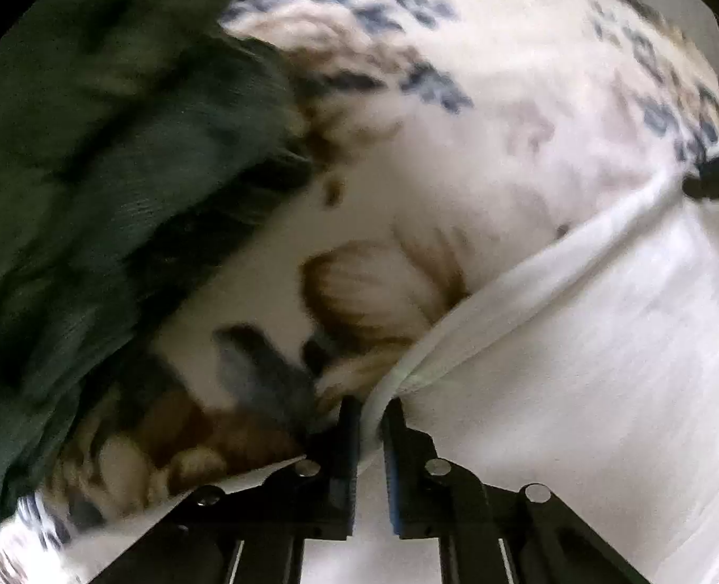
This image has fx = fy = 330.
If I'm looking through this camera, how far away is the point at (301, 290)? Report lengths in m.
0.157m
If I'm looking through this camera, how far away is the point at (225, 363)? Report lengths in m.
0.151m
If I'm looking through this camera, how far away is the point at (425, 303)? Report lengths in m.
0.154m
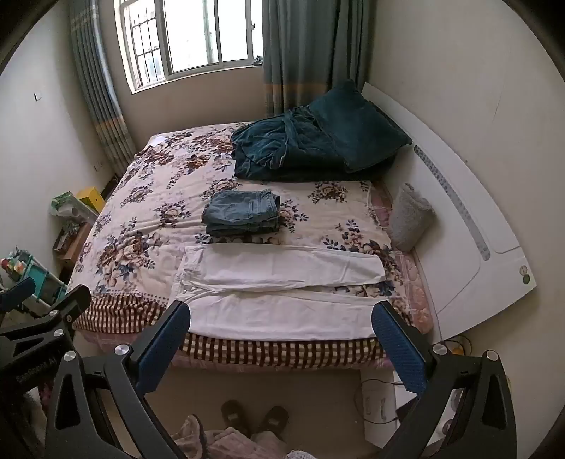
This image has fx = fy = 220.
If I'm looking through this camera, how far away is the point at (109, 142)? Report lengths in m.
1.633m
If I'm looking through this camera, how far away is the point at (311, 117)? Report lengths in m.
1.262m
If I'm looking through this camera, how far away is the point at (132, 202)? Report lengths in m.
1.095m
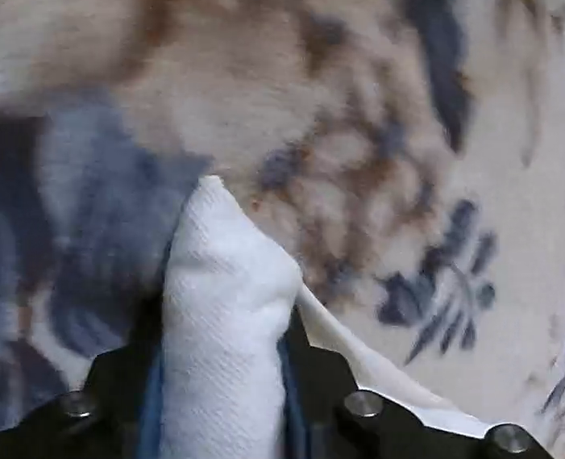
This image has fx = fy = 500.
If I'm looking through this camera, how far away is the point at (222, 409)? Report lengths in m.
0.081m
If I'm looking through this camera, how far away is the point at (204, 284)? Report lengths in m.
0.090m
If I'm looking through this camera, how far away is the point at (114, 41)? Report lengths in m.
0.085m
